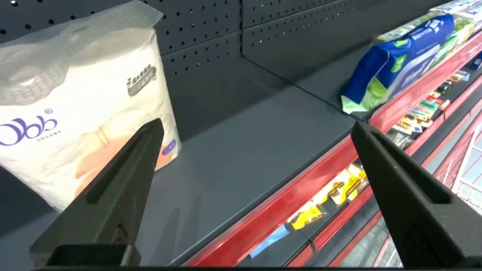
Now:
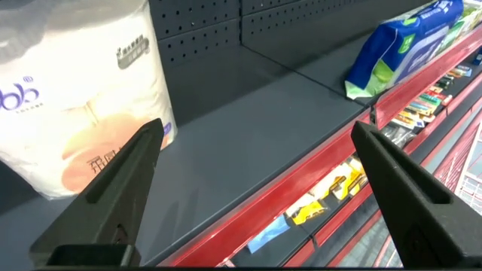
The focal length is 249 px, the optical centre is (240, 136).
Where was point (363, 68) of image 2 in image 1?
[358, 84]
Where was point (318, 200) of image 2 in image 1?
[316, 205]
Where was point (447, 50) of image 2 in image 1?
[441, 63]
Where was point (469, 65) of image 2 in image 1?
[467, 69]
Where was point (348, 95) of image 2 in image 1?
[344, 109]
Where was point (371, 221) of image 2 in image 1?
[370, 224]
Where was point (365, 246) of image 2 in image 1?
[364, 249]
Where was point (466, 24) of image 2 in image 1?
[459, 38]
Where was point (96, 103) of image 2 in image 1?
[107, 127]
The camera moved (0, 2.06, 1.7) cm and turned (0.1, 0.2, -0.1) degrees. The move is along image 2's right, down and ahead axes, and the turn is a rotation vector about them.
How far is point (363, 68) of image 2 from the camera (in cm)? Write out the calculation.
In image 1: (358, 84)
Lens distortion: small
With the camera's turn undone = (358, 84) rotated by (-0.1, -0.2, 0.1) degrees = (357, 85)
Parallax in y = 85 - 68 = 17 px
Pixels from centre = 85 - 136 = -51 px
Depth = (focal length * move down - pixels from centre * move ahead) / parallax = (249 * 2.06 - (-51) * 1.7) / 17 = (512.94 - (-86.7)) / 17 = 599.64 / 17 = 35.3 cm
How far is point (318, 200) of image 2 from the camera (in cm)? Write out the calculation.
In image 1: (316, 205)
Lens distortion: small
With the camera's turn undone = (316, 205) rotated by (-0.1, -0.2, 0.1) degrees = (315, 206)
Parallax in y = 206 - 200 = 6 px, too small to triangulate
Depth by eye ~ 68.6 cm
